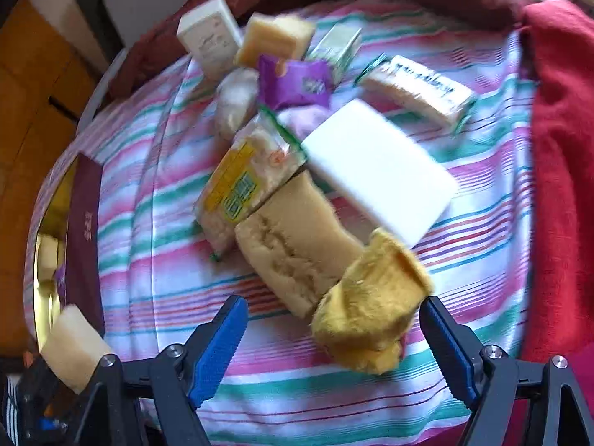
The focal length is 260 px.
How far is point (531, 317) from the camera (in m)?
0.120
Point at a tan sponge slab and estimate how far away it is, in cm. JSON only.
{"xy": [291, 239], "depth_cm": 14.7}
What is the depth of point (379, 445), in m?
0.125
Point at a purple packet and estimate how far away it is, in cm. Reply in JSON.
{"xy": [296, 84], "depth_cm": 17.5}
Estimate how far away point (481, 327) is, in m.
0.137
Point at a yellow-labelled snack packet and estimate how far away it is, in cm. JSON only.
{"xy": [246, 189], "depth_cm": 15.6}
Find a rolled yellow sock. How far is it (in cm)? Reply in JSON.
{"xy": [368, 306], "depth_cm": 10.2}
